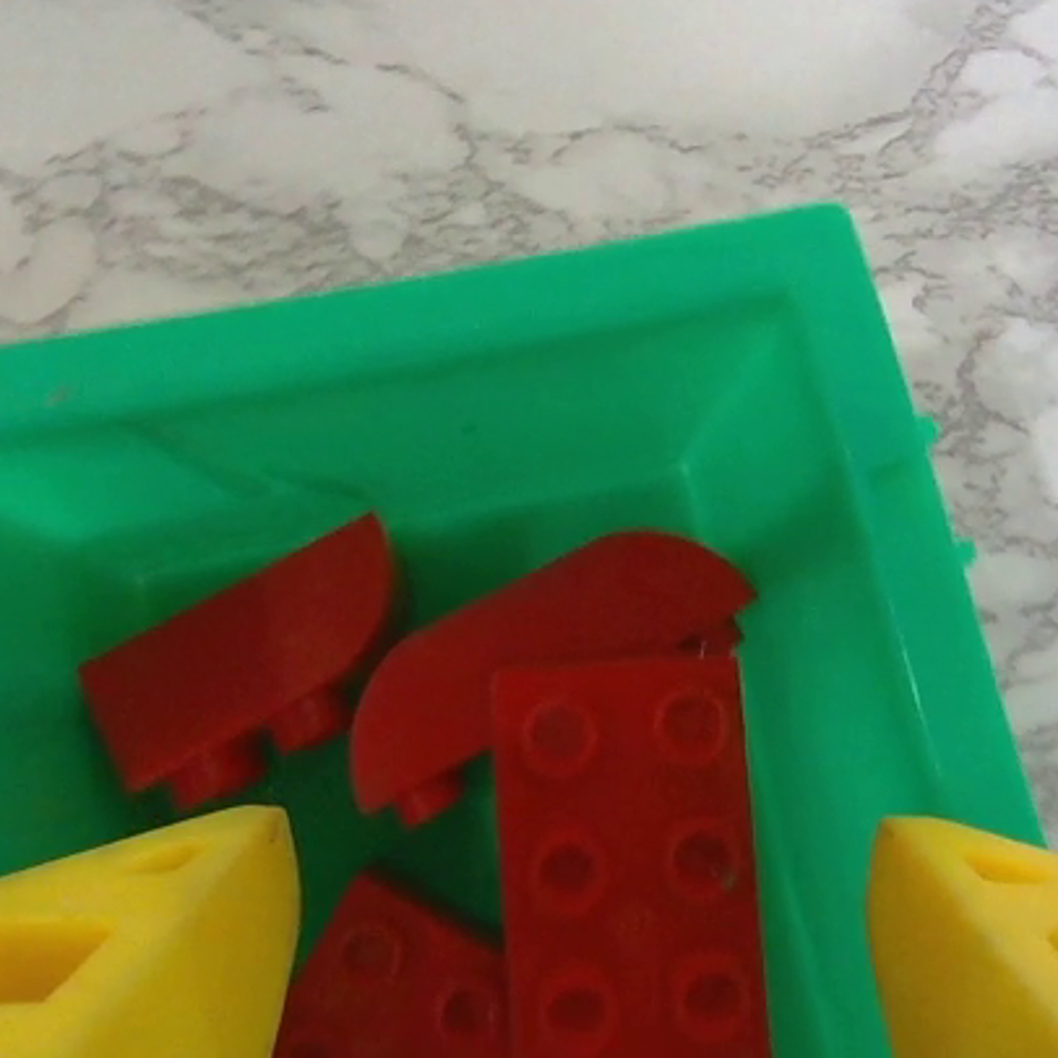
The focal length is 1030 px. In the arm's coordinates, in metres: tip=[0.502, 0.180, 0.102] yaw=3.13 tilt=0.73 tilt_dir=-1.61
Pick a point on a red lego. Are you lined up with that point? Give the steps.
Red lego: at (634, 939)
Spot straight below the gripper: (577, 850)
Gap right in the image ~ 0.007 m
Gap up in the image ~ -0.010 m
Image right, in the arm's axes = (cos(yaw), sin(yaw)) = (cos(3.13), sin(3.13)) = (-1.000, 0.012)
Image up, in the arm's axes = (-sin(yaw), cos(yaw)) = (-0.012, -1.000)
Move = gap right * image right + gap up * image up = 0.007 * (-1.000, 0.012) + (-0.010) * (-0.012, -1.000) = (-0.007, 0.010) m
New position = tip + move = (0.502, 0.180) + (-0.007, 0.010) = (0.495, 0.190) m
Length of the move = sqrt((-0.007)**2 + 0.010**2) = 0.012 m
Lined up (within 0.02 m)? 0.012 < 0.02, so yes
